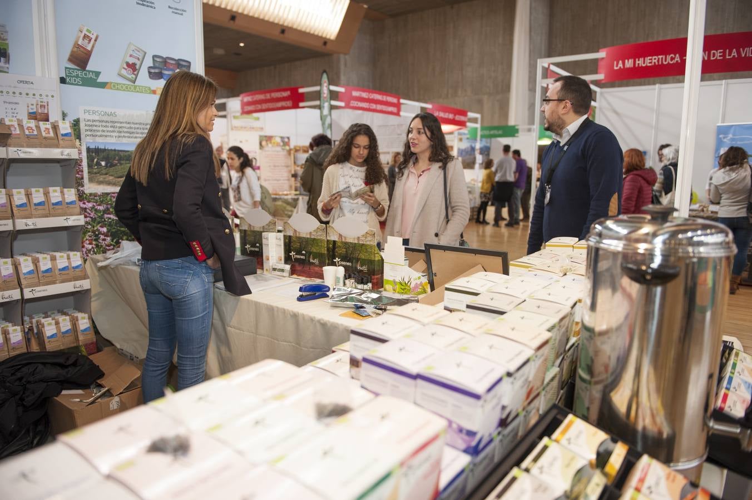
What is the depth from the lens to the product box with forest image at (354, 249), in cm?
231.4
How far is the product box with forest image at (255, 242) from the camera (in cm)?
276.8
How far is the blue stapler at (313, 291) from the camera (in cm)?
219.7
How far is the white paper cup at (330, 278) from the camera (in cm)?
233.4
